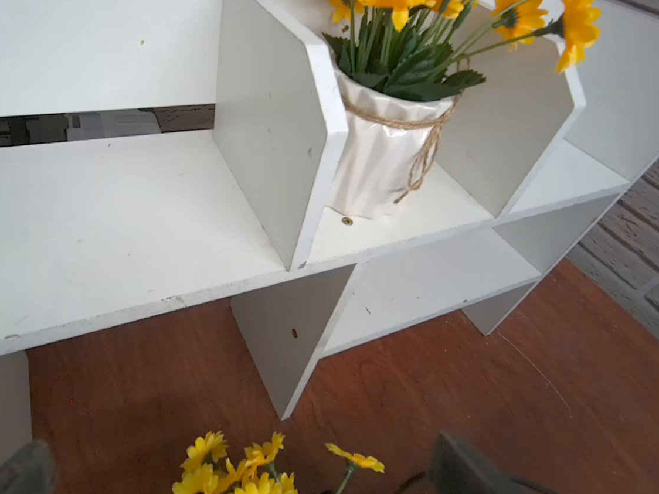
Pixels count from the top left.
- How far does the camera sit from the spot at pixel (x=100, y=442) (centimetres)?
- 35.1cm
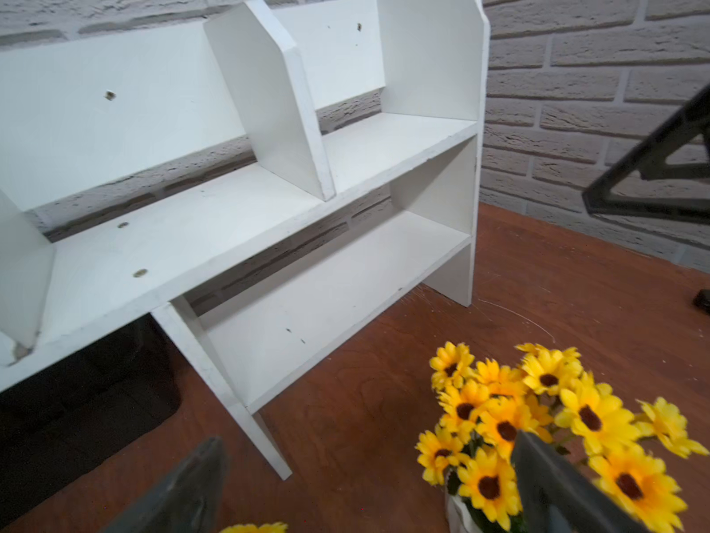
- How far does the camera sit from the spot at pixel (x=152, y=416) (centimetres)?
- 38.9cm
